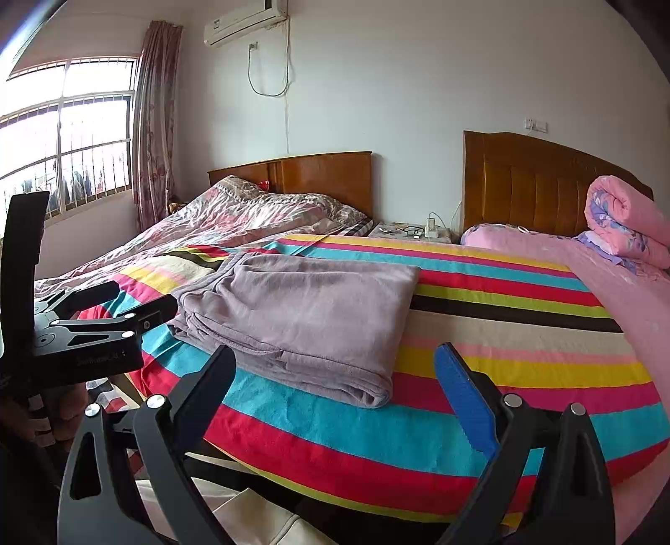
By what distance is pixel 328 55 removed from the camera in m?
1.37

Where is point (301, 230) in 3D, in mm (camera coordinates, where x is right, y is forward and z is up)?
(-184, 1336, 241)

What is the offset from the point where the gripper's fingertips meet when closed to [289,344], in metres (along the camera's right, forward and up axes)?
(-0.046, 0.113, -0.028)

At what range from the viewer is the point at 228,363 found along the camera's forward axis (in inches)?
4.02

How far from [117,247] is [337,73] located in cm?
222.4

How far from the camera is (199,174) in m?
2.14

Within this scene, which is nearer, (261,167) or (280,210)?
(280,210)

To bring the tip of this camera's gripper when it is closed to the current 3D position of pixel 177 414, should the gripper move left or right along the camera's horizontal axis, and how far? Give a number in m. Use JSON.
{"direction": "left", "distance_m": 0.051}

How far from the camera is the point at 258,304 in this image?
32.6 cm

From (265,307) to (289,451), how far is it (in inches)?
7.21

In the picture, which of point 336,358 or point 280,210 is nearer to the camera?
point 336,358

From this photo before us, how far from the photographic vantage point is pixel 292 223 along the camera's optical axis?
1376 millimetres

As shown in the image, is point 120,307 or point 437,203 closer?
point 120,307

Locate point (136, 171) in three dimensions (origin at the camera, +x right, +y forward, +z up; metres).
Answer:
(-1.761, 1.630, 0.926)

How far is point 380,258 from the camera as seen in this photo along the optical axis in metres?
0.56

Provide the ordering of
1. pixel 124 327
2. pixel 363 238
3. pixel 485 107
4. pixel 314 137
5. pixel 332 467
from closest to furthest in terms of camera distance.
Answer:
pixel 124 327, pixel 332 467, pixel 363 238, pixel 485 107, pixel 314 137

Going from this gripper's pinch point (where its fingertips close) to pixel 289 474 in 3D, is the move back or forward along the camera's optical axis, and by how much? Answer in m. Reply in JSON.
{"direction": "forward", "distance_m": 0.031}

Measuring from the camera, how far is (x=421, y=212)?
1.65 meters

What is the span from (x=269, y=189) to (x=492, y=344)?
1.94 metres

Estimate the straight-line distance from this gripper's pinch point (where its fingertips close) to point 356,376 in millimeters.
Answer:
95

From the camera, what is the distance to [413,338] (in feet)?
1.04

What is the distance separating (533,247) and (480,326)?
3.143 ft

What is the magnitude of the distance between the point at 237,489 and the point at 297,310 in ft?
0.69

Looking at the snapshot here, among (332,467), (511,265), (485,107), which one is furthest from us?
(485,107)

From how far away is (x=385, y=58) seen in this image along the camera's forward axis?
1263mm

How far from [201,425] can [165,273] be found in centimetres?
54.3

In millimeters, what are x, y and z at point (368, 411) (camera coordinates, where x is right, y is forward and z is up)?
(30, 219, -126)
